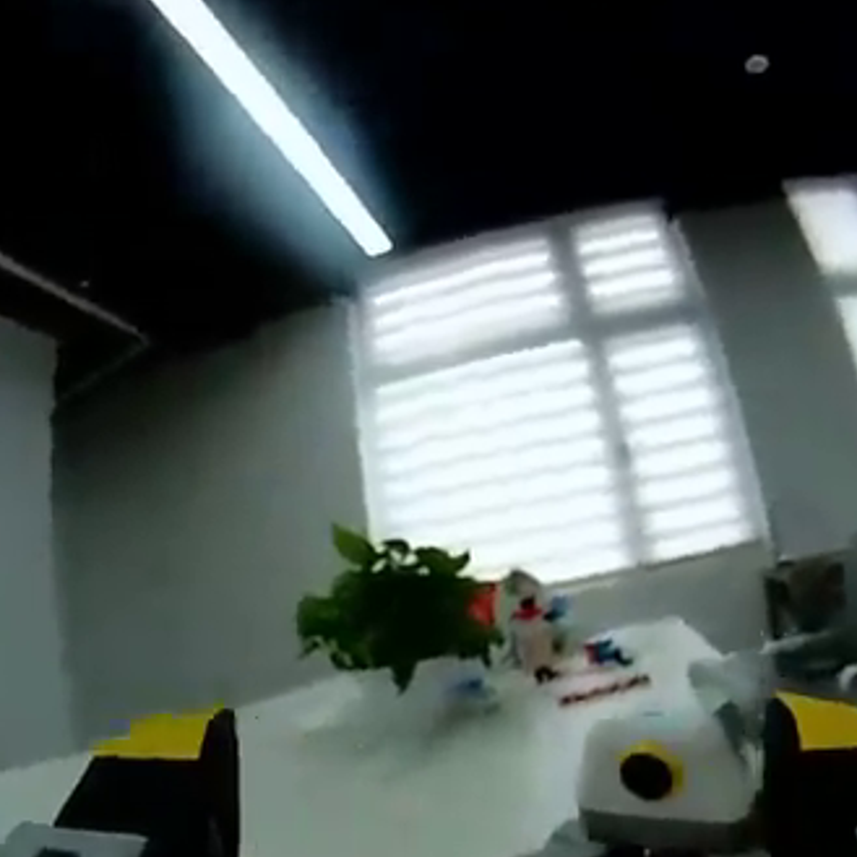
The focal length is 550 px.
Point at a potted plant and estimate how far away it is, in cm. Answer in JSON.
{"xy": [397, 610], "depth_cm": 89.4}
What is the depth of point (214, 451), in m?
2.72
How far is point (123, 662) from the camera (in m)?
2.60
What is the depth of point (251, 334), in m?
2.83
